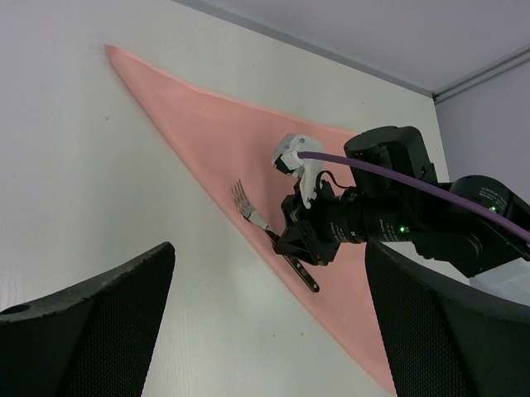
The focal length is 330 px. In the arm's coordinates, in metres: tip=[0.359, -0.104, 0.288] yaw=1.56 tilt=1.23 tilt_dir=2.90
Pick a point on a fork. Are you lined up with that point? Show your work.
Fork: at (242, 202)
Spot straight below the gripper: (139, 273)
Offset right in the picture: about 0.130 m
Offset up in the picture: about 0.103 m
Picture right, in the arm's axes = (cos(yaw), sin(yaw)) = (cos(1.56), sin(1.56)) = (0.011, 1.000)
Picture up, in the arm's axes = (-sin(yaw), cos(yaw)) = (-1.000, 0.011)
Move = offset right * picture right + offset up * picture up = 0.130 * (0.011, 1.000) + 0.103 * (-1.000, 0.011) = (-0.102, 0.131) m
New position = tip + move = (0.359, -0.104) + (-0.102, 0.131) = (0.257, 0.027) m
Length of the move = sqrt((-0.102)^2 + 0.131^2) = 0.166 m
Lined up (within 0.02 m)? 0.166 >= 0.02, so no
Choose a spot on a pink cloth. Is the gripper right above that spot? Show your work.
Pink cloth: at (225, 138)
Spot straight below the gripper: (139, 273)
Offset right in the picture: about 0.099 m
Offset up in the picture: about 0.195 m
Picture right, in the arm's axes = (cos(yaw), sin(yaw)) = (cos(1.56), sin(1.56)) = (0.011, 1.000)
Picture up, in the arm's axes = (-sin(yaw), cos(yaw)) = (-1.000, 0.011)
Move = offset right * picture right + offset up * picture up = 0.099 * (0.011, 1.000) + 0.195 * (-1.000, 0.011) = (-0.194, 0.101) m
New position = tip + move = (0.359, -0.104) + (-0.194, 0.101) = (0.165, -0.003) m
Length of the move = sqrt((-0.194)^2 + 0.101^2) = 0.219 m
Lined up (within 0.02 m)? 0.219 >= 0.02, so no
